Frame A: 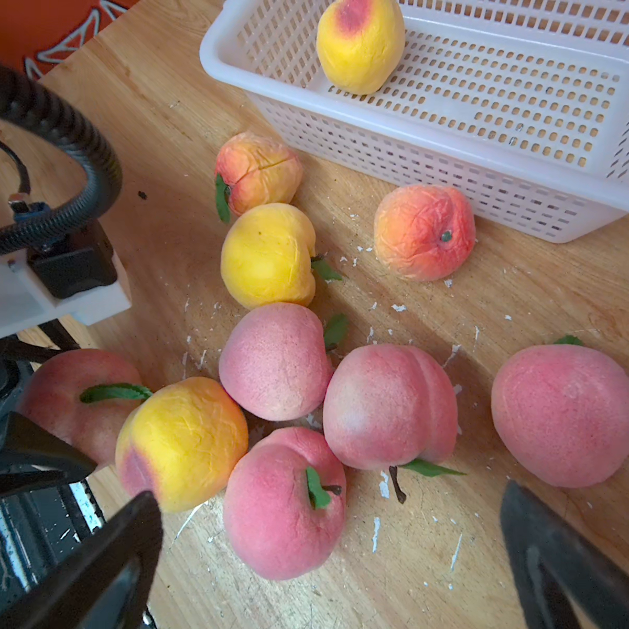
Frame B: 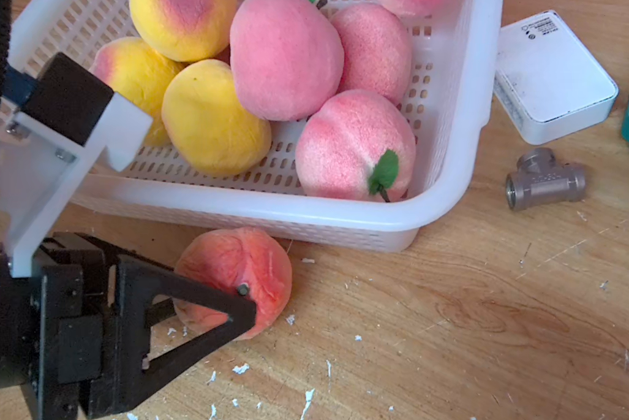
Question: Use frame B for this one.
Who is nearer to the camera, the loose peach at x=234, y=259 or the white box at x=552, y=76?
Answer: loose peach

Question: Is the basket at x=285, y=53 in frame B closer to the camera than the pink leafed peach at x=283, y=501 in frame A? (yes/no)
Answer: No.

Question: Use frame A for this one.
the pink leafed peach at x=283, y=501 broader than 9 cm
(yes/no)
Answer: No.

